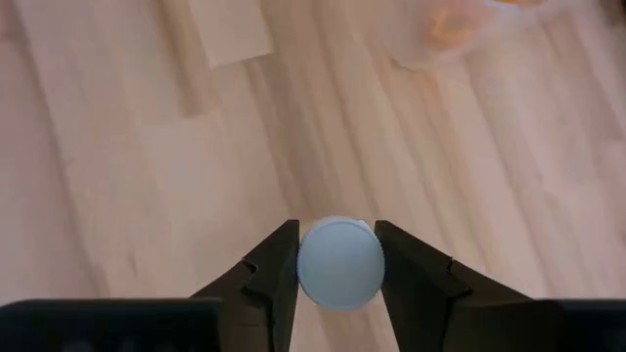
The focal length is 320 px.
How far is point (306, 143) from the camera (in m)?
0.19
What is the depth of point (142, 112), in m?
0.18
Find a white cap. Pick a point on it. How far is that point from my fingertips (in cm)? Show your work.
Where the fingertips would meet: at (341, 232), depth ≈ 10.9 cm
White cap: at (339, 254), depth ≈ 9.2 cm
Forward = object depth − fingertip depth = 9.2 − 10.9 = -1.7 cm
Right of the fingertips ≈ -0.2 cm
Down from the fingertips ≈ 0.4 cm
Straight-line distance = √(forward² + right² + down²) = √((-1.7)² + (-0.2)² + 0.4²) = 1.8 cm
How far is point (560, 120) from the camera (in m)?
0.22
